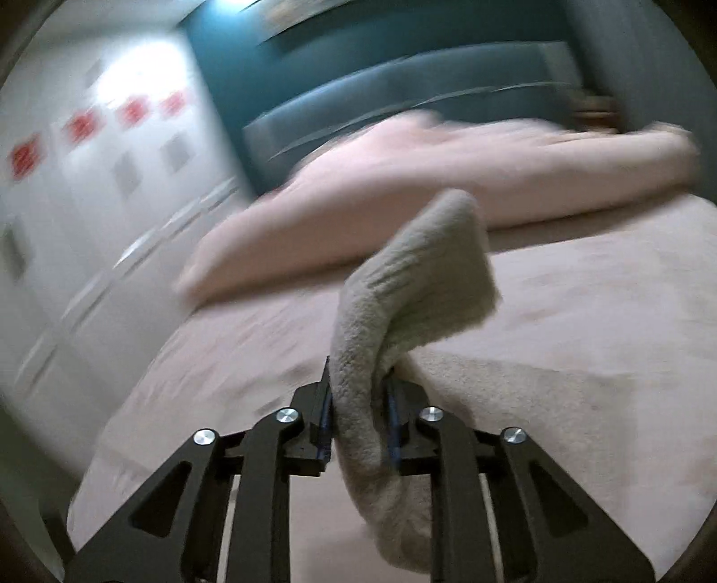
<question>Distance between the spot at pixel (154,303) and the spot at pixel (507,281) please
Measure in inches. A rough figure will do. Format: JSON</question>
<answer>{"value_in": 59}</answer>
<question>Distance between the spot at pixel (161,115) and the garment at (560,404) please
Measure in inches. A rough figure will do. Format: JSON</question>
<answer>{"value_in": 82}</answer>
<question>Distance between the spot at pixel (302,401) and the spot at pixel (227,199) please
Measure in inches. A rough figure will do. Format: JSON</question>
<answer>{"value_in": 81}</answer>
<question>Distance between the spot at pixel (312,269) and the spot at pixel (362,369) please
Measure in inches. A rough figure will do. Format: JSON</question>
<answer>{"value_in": 22}</answer>
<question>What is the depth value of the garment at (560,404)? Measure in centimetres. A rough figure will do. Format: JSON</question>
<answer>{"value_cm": 20}</answer>
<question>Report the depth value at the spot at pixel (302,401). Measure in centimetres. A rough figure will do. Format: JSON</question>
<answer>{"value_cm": 9}</answer>
